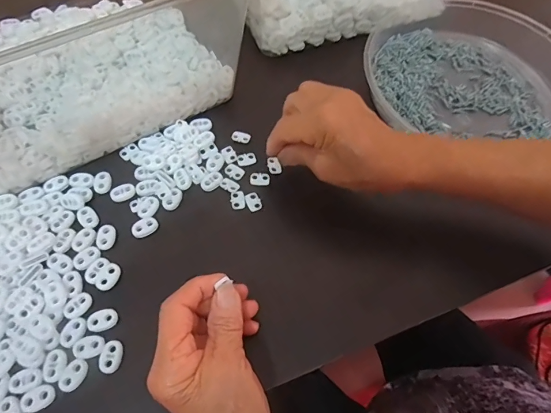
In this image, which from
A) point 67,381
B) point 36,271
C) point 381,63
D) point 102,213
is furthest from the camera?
point 381,63

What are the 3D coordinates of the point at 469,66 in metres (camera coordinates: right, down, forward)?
(0.230, -0.168, 0.457)

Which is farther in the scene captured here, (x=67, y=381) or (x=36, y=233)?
(x=36, y=233)

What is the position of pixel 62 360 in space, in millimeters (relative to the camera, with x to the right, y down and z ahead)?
(-159, 114, 272)

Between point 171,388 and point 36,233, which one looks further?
point 36,233

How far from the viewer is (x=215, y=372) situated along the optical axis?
22.1 centimetres

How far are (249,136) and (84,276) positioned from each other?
20.1 centimetres

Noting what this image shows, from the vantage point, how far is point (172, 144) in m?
0.364

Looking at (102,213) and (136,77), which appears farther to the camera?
(136,77)

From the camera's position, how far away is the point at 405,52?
1.483 ft

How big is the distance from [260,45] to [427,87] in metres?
0.198

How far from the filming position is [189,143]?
0.364 metres

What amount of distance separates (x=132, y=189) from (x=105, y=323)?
12.2 cm

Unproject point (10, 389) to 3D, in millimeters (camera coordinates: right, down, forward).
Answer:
(-189, 130, 260)

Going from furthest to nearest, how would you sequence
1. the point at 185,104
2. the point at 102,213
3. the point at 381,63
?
the point at 381,63 > the point at 185,104 > the point at 102,213

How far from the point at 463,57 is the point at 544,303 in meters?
0.982

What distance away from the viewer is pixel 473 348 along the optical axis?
22.35 inches

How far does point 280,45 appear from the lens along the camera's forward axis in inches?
17.10

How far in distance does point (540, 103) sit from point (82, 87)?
0.497 m

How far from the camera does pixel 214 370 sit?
222 millimetres

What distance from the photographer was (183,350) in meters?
0.224

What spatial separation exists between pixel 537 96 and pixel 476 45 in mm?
94

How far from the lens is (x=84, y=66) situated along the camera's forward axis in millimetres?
395
